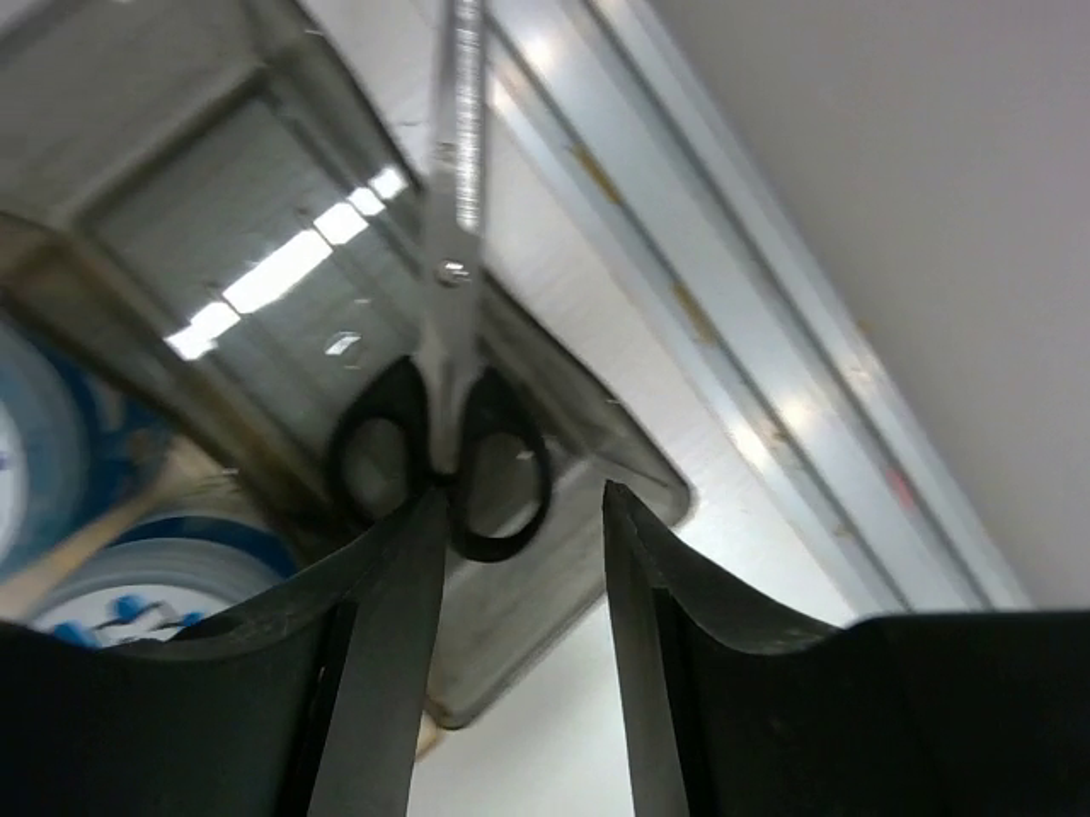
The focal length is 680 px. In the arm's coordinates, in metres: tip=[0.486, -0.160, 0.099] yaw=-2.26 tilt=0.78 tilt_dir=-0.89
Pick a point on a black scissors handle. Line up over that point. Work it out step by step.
Black scissors handle: pixel (395, 399)
Spot straight below the gripper: (495, 455)
Gap right in the picture ≈ -0.028 m
Gap up in the picture ≈ 0.020 m
Picture right, in the arm's axes = (cos(yaw), sin(yaw)) = (cos(-2.26), sin(-2.26)) = (-0.636, -0.772)
Picture up, in the arm's axes = (-sin(yaw), cos(yaw)) = (0.772, -0.636)
Move = gap right × picture right + gap up × picture up = -0.028 × (-0.636, -0.772) + 0.020 × (0.772, -0.636) = (0.033, 0.009) m
Target = tip + move = (0.486, -0.160) + (0.033, 0.009) = (0.519, -0.151) m
Length of the move = √(0.033² + 0.009²) = 0.034 m
Already lined up (within 0.02 m)? 0.034 ≥ 0.02, so no
